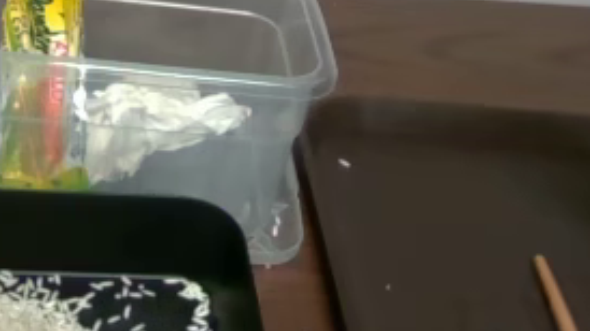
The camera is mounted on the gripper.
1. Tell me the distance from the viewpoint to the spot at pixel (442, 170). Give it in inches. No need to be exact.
The depth is 17 inches.
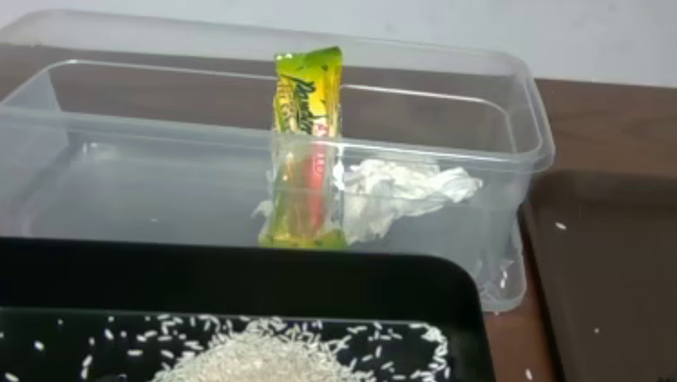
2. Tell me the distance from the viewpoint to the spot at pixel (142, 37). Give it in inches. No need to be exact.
The depth is 16 inches.
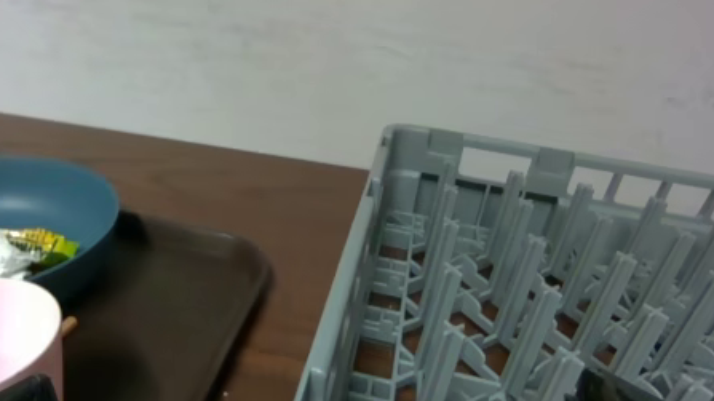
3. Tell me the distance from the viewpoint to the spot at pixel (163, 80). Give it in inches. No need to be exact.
The depth is 24 inches.
